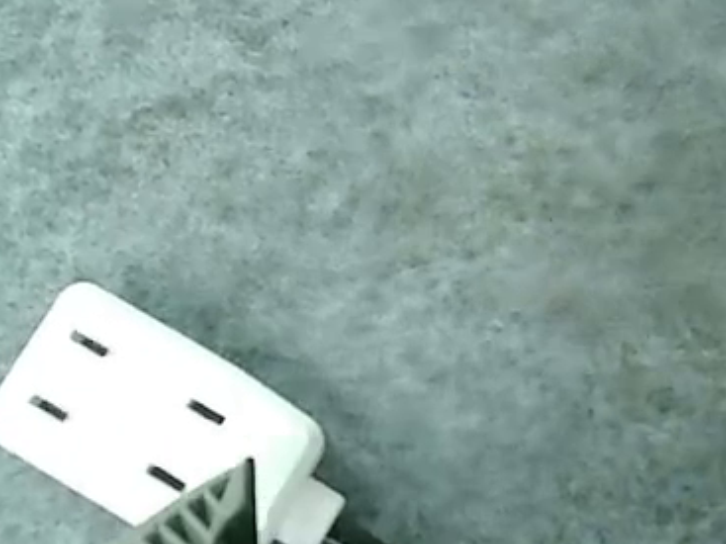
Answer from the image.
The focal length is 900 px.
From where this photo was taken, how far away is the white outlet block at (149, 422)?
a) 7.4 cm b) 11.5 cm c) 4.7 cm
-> b
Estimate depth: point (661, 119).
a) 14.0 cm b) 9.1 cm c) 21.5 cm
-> a
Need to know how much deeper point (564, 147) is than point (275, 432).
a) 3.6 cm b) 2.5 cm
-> b
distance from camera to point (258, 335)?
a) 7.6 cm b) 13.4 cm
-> b
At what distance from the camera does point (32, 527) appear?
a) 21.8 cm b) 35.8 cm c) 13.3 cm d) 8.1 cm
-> c
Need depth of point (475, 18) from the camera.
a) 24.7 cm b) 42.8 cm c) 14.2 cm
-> c
